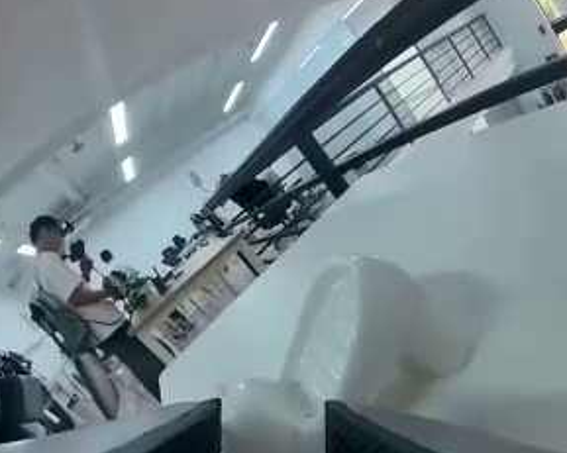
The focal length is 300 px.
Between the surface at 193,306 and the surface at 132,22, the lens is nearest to the surface at 132,22.
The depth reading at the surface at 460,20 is 464 centimeters.
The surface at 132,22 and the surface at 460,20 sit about 556 centimeters from each other.
